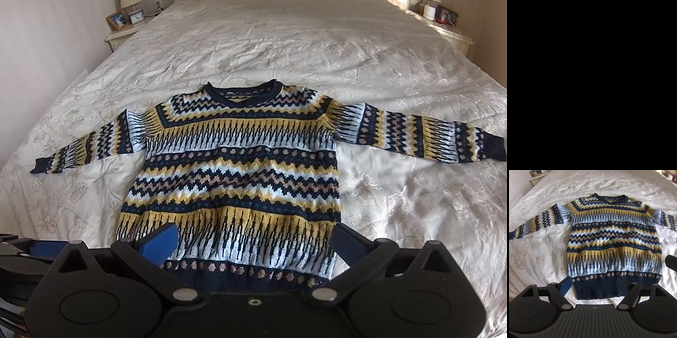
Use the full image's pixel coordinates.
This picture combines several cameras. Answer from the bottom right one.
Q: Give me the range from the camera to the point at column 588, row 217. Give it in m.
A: 0.427 meters
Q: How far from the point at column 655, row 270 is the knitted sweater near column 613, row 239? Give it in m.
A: 0.205 meters
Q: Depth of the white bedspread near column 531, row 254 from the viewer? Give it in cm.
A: 35.9 centimeters
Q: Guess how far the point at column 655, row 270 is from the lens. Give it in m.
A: 0.311 meters
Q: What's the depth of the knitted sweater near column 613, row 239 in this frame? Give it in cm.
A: 36.8 centimeters
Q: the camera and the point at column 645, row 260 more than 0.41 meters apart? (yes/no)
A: No
